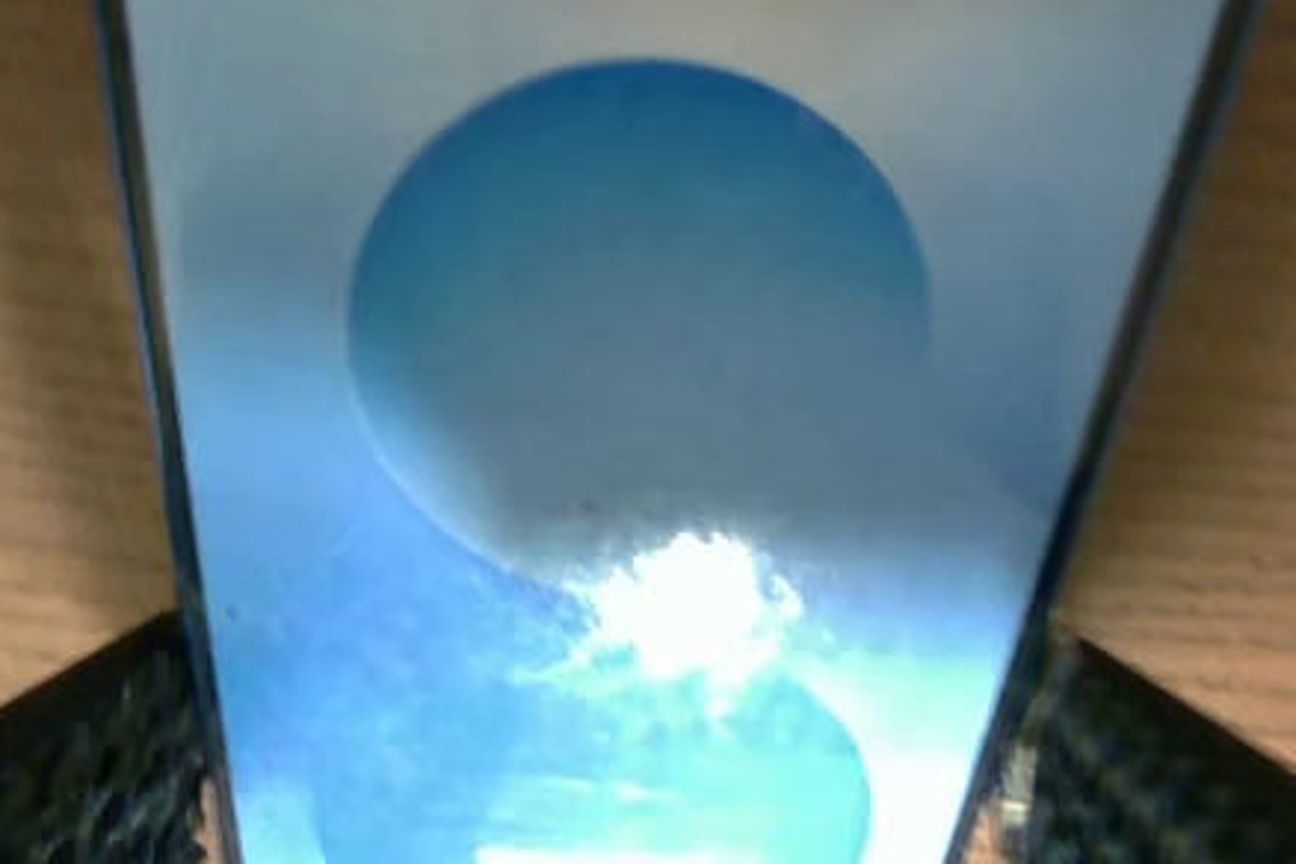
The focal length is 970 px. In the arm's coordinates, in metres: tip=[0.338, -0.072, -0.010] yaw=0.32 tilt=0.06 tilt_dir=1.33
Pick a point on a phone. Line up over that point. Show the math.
Phone: pixel (640, 306)
Where the gripper would land: (608, 672)
Error right in the picture ~ 0.002 m
Error up in the picture ~ 0.043 m
Picture right, in the arm's axes = (cos(yaw), sin(yaw)) = (cos(0.32), sin(0.32)) = (0.949, 0.315)
Picture up, in the arm's axes = (-sin(yaw), cos(yaw)) = (-0.315, 0.949)
Move = error right * picture right + error up * picture up = 0.002 * (0.949, 0.315) + 0.043 * (-0.315, 0.949) = (-0.012, 0.041) m
Target = tip + move = (0.338, -0.072) + (-0.012, 0.041) = (0.326, -0.031) m
Length of the move = sqrt((-0.012)**2 + 0.041**2) = 0.043 m
Lined up before moving (within 0.02 m)? 0.043 >= 0.02, so no
